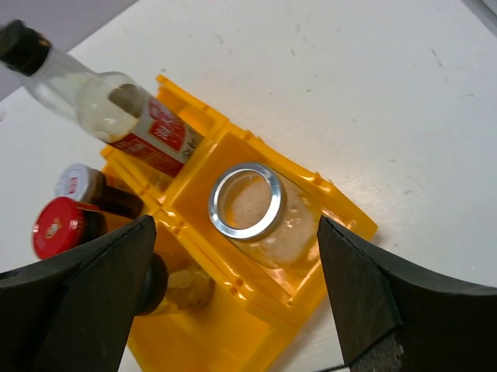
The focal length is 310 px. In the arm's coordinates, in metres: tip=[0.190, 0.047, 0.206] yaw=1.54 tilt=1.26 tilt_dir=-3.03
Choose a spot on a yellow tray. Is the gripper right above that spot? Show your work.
Yellow tray: at (261, 305)
Where the gripper would land: (322, 263)
Gap right in the image ≈ -0.041 m
Gap up in the image ≈ -0.040 m
Image right, in the arm's axes = (cos(yaw), sin(yaw)) = (cos(1.54), sin(1.54)) = (0.031, 1.000)
Image up, in the arm's axes = (-sin(yaw), cos(yaw)) = (-1.000, 0.031)
Move = gap right × image right + gap up × image up = -0.041 × (0.031, 1.000) + (-0.040) × (-1.000, 0.031) = (0.039, -0.042) m
Goal = tip + move = (0.190, 0.047) + (0.039, -0.042) = (0.229, 0.005) m
Length of the move = √(0.039² + (-0.042)²) = 0.057 m
Lined up (within 0.02 m)? 0.057 ≥ 0.02, so no
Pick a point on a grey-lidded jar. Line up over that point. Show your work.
Grey-lidded jar: at (259, 209)
Where the gripper would land: (322, 263)
Gap right in the image ≈ -0.026 m
Gap up in the image ≈ 0.034 m
Image right, in the arm's axes = (cos(yaw), sin(yaw)) = (cos(1.54), sin(1.54)) = (0.031, 1.000)
Image up, in the arm's axes = (-sin(yaw), cos(yaw)) = (-1.000, 0.031)
Move = gap right × image right + gap up × image up = -0.026 × (0.031, 1.000) + 0.034 × (-1.000, 0.031) = (-0.035, -0.025) m
Goal = tip + move = (0.190, 0.047) + (-0.035, -0.025) = (0.155, 0.022) m
Length of the move = √((-0.035)² + (-0.025)²) = 0.043 m
Lined up before moving (within 0.02 m)? 0.043 ≥ 0.02, so no
